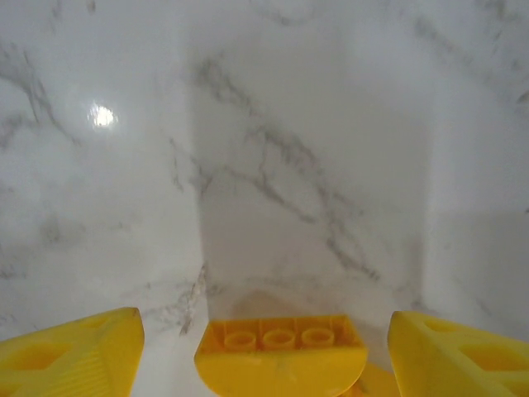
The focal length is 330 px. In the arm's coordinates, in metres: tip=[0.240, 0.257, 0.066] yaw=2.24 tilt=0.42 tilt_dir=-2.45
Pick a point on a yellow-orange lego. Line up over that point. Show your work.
Yellow-orange lego: at (281, 357)
Spot straight below the gripper: (268, 278)
Error right in the image ≈ 0.005 m
Error up in the image ≈ -0.022 m
Image right, in the arm's axes = (cos(yaw), sin(yaw)) = (cos(2.24), sin(2.24)) = (-0.620, 0.784)
Image up, in the arm's axes = (-sin(yaw), cos(yaw)) = (-0.784, -0.620)
Move = error right × image right + error up × image up = 0.005 × (-0.620, 0.784) + (-0.022) × (-0.784, -0.620) = (0.014, 0.018) m
Target = tip + move = (0.240, 0.257) + (0.014, 0.018) = (0.254, 0.275) m
Distance to move = √(0.014² + 0.018²) = 0.023 m
Lined up already (within 0.02 m)? 0.023 ≥ 0.02, so no
